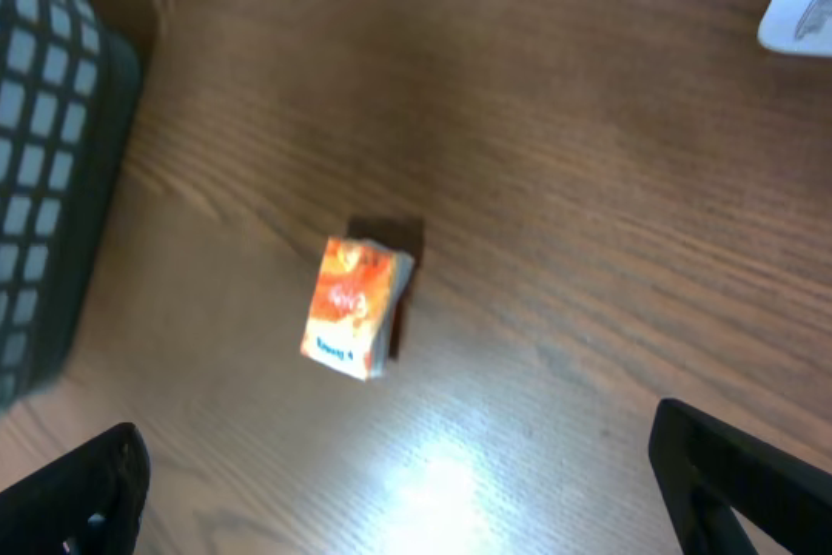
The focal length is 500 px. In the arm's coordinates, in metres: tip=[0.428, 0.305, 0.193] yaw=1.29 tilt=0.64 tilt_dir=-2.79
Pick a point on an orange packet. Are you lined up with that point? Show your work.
Orange packet: pixel (364, 275)
Where the gripper would land, going straight down: (532, 364)
Offset right in the image ≈ -0.087 m
Offset up in the image ≈ 0.049 m
Image right, in the arm's axes = (cos(yaw), sin(yaw)) = (cos(1.29), sin(1.29)) = (0.277, 0.961)
Image up, in the arm's axes = (-sin(yaw), cos(yaw)) = (-0.961, 0.277)
Move = offset right × image right + offset up × image up = -0.087 × (0.277, 0.961) + 0.049 × (-0.961, 0.277) = (-0.071, -0.070) m
Goal = tip + move = (0.428, 0.305) + (-0.071, -0.070) = (0.357, 0.235) m
Length of the move = √((-0.071)² + (-0.070)²) = 0.100 m
Lined up (within 0.02 m)? 0.100 ≥ 0.02, so no
